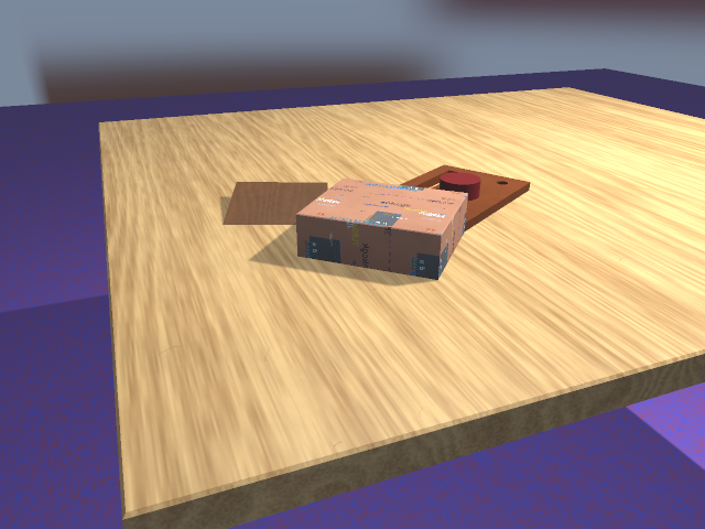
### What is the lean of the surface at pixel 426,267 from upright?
approximately 0°

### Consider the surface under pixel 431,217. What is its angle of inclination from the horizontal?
approximately 0°

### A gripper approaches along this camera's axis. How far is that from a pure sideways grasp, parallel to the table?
approximately 26°

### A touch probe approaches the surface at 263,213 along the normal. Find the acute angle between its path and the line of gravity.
approximately 12°

